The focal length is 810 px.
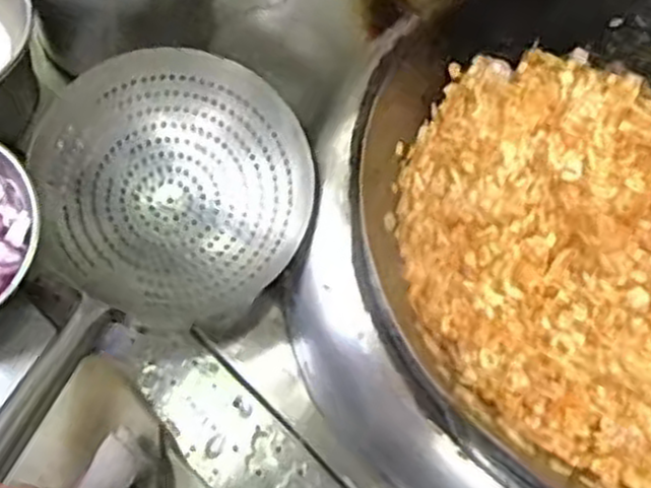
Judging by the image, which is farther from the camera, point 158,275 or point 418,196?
point 158,275

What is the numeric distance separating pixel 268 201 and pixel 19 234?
0.218 meters

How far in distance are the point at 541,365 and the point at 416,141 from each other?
0.624ft

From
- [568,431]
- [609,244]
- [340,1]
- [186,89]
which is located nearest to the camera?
[568,431]

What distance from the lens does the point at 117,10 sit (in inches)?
27.42

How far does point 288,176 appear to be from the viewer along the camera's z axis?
2.345ft

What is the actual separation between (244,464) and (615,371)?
0.974ft

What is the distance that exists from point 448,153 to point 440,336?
15.3 cm

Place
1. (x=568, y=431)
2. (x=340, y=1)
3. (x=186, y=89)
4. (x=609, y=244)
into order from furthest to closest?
(x=340, y=1) → (x=186, y=89) → (x=609, y=244) → (x=568, y=431)

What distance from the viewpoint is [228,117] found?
28.97 inches

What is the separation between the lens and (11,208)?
24.91 inches

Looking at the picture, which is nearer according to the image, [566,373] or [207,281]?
[566,373]

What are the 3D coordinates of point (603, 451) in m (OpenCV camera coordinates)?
(0.179, 0.135, 0.575)

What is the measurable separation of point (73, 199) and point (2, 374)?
161 mm

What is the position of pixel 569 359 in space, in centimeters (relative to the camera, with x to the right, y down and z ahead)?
(16.3, 7.8, 59.3)

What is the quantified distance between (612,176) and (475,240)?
12.4cm

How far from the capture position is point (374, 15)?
896mm

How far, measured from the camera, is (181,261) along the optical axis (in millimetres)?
709

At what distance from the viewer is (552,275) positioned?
0.610 m

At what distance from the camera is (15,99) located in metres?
0.755

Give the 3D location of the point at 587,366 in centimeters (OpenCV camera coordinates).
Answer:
(17.5, 8.2, 59.1)

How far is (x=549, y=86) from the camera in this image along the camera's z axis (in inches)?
26.81

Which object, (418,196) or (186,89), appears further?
(186,89)
